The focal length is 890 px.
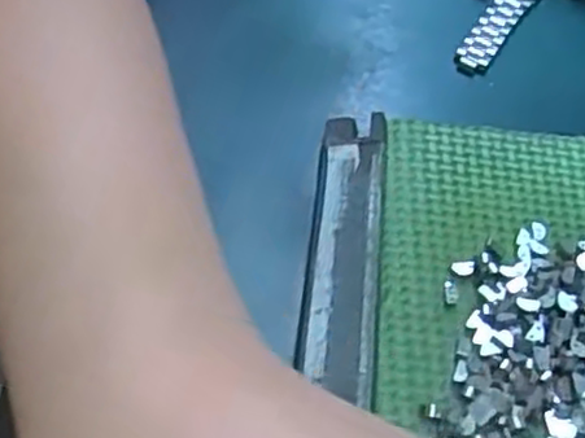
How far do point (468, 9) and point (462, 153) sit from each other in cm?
8.5

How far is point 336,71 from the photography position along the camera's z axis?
1.041 ft

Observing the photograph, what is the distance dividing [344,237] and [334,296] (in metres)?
0.021

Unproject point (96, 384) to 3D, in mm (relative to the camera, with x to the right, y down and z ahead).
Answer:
(-34, 29, 162)

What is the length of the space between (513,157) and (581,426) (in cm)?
9.5

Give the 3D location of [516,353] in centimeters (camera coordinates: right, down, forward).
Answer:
(6.1, 3.6, 23.8)

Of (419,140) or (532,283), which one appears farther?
(419,140)

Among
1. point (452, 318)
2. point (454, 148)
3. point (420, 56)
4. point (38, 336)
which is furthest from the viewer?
point (420, 56)

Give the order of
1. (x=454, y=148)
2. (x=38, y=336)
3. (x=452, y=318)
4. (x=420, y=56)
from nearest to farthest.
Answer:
(x=38, y=336)
(x=452, y=318)
(x=454, y=148)
(x=420, y=56)

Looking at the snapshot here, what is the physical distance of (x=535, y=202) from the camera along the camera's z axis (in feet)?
0.910

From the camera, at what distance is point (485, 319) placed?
0.807 feet

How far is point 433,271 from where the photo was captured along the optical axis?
259mm

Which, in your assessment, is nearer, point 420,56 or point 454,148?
point 454,148

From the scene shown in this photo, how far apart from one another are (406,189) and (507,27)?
0.104 meters

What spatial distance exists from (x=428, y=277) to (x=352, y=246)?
2.5 centimetres

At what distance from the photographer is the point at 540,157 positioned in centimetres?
28.8

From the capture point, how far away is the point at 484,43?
0.332m

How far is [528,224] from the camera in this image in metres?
0.267

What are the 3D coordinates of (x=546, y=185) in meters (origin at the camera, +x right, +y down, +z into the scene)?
(0.082, -0.011, 0.282)

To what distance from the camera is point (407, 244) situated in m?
0.266

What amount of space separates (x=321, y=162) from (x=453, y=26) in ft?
0.298

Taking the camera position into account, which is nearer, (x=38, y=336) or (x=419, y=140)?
(x=38, y=336)

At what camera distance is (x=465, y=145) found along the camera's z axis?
0.287 m
